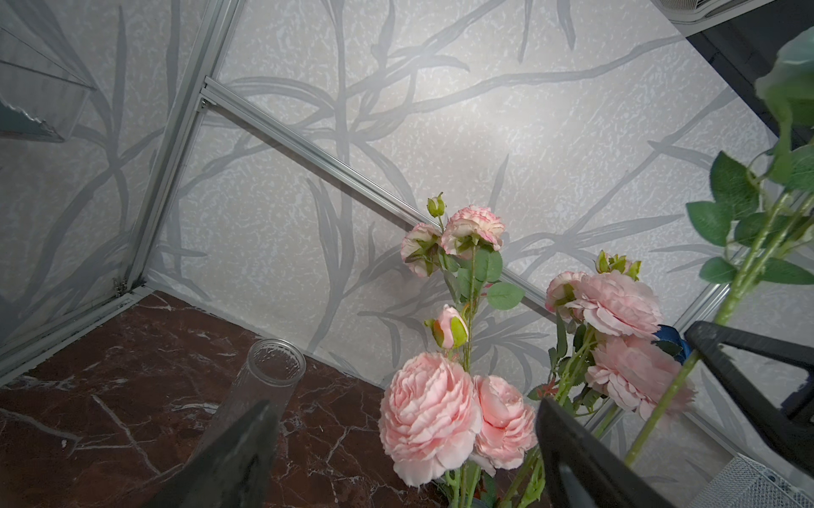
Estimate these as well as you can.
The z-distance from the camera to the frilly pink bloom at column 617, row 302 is 10 inches.
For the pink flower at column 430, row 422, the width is 3 inches.
